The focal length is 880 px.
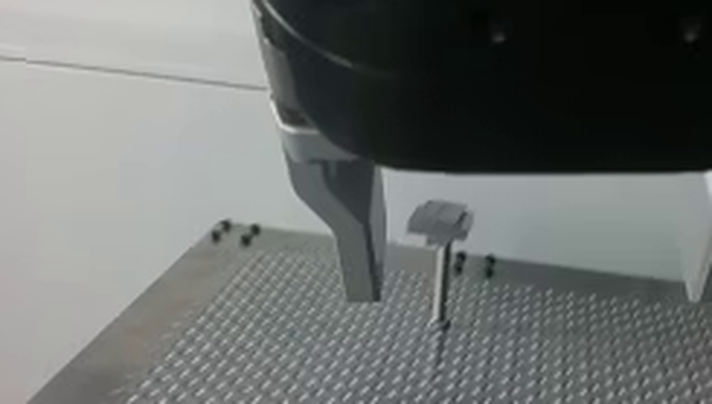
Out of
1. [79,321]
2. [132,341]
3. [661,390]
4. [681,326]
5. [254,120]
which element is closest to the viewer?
[661,390]

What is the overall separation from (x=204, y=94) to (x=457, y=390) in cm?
85.2

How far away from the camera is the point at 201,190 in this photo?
143.9 cm

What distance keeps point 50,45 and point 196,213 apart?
333mm

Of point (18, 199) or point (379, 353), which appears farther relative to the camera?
point (18, 199)

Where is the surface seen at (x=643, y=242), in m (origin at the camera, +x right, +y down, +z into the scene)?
(0.437, 0.061, 1.305)

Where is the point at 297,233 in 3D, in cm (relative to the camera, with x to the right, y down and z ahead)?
(-5.8, 3.3, 90.7)

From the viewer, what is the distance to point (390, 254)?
867 mm

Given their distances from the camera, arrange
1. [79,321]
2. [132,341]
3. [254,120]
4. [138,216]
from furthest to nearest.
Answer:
[79,321] > [138,216] > [254,120] > [132,341]

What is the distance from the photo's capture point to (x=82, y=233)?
1.51 metres

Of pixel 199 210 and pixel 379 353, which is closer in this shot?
pixel 379 353

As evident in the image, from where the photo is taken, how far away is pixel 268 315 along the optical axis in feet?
2.45

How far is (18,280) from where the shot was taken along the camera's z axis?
1579 mm

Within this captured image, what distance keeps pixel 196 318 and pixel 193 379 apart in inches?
3.61

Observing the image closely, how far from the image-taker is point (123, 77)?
140.5 cm

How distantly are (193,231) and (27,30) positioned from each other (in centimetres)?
38.9

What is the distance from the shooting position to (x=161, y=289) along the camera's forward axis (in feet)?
2.58

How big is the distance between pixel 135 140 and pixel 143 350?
2.615ft

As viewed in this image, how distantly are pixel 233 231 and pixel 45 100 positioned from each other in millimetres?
669

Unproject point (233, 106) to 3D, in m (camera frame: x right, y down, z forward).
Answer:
(-0.182, -0.144, 1.378)

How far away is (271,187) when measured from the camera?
1.41 metres

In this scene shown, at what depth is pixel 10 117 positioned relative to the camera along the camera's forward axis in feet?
4.83

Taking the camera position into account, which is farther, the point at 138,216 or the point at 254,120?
the point at 138,216
